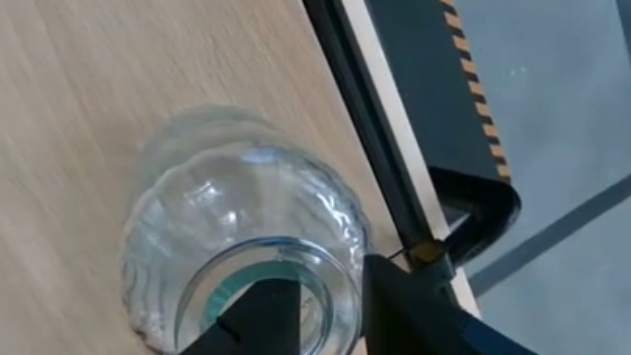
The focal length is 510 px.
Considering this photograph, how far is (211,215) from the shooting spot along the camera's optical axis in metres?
0.121

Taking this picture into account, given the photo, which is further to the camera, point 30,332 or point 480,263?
point 480,263

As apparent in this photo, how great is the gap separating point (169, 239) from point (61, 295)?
0.243ft

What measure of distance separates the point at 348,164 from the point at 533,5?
1.432 metres

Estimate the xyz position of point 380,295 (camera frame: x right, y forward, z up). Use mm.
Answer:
(11, 89, -21)

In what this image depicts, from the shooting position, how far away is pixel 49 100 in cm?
16.0

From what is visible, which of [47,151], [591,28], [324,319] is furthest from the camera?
[591,28]

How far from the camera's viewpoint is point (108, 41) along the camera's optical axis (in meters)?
0.165

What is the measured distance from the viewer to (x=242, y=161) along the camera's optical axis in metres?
0.128

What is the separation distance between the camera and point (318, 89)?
0.194m

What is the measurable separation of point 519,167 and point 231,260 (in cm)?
149.7

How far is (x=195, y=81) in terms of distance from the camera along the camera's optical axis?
0.177m

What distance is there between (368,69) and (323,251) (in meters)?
0.264

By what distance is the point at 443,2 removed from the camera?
4.291ft

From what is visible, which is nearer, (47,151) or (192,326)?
(192,326)

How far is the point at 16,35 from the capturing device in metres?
0.155

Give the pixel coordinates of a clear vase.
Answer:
[239, 262]

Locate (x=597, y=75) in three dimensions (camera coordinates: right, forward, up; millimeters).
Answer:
(825, 1543, 298)
